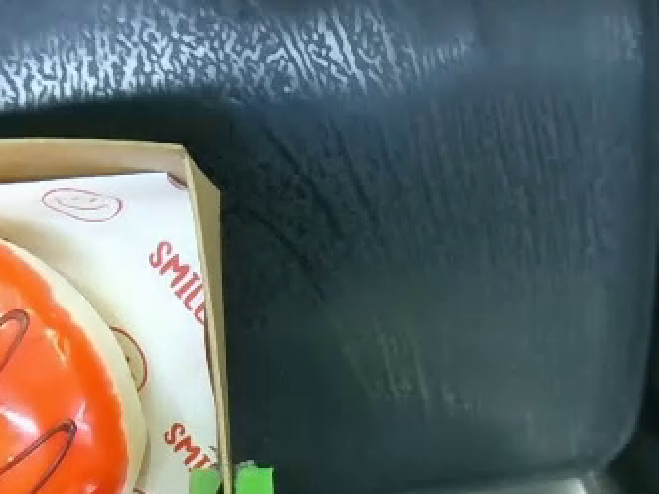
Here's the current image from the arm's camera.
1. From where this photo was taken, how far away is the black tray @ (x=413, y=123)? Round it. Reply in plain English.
Depth: 8 inches.
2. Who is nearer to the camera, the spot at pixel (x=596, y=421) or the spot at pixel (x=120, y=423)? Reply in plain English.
Looks like the spot at pixel (x=120, y=423).
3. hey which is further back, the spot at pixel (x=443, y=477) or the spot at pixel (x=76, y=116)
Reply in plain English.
The spot at pixel (x=443, y=477) is the farther one.
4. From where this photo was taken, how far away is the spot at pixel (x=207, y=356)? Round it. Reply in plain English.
Approximately 6 inches.
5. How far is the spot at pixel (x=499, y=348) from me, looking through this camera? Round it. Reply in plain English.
I'd say 9 inches.
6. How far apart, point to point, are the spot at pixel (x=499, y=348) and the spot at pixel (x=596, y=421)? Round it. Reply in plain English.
Estimated: 2 inches.
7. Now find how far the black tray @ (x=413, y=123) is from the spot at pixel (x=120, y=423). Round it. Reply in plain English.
Straight line: 5 inches.
